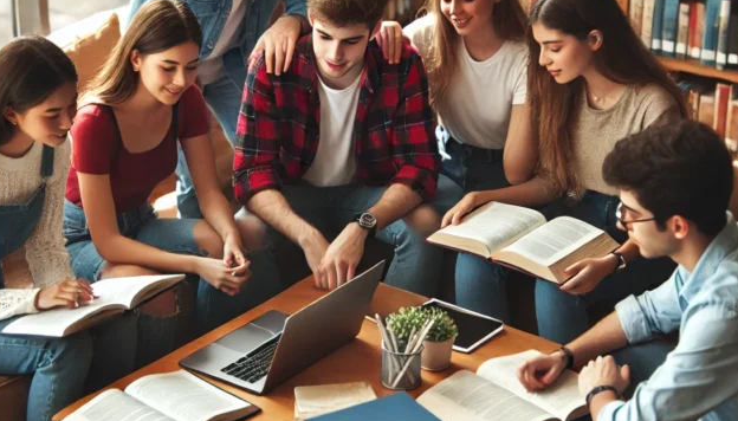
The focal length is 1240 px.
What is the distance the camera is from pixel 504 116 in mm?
3270

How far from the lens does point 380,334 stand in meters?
2.59

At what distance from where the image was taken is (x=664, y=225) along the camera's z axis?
2159 mm

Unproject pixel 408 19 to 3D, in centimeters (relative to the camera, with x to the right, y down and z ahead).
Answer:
(15, -74, 480)

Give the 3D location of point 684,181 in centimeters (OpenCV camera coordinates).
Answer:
(54, -5, 211)

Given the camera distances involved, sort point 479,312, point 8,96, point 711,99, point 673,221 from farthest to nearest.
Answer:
point 711,99
point 479,312
point 8,96
point 673,221

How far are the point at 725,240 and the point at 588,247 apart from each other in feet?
2.33

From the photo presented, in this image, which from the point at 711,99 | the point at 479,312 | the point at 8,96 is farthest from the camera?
the point at 711,99

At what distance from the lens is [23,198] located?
2723mm

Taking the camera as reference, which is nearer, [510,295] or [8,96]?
[8,96]

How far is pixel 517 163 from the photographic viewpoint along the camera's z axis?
125 inches

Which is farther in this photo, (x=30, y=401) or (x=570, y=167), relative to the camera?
(x=570, y=167)

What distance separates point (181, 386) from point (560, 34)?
122 cm

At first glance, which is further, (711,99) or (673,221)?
(711,99)

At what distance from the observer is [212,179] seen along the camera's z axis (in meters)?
3.13

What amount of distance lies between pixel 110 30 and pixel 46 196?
894mm

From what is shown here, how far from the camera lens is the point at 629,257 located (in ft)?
9.58

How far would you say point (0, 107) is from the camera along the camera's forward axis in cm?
258

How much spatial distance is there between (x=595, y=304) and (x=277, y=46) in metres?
1.01

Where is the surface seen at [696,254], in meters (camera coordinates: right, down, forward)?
(0.58, 0.08, 2.20)

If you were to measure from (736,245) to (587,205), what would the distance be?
102 cm

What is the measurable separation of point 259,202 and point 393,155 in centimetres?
38

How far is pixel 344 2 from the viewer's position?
2839 mm
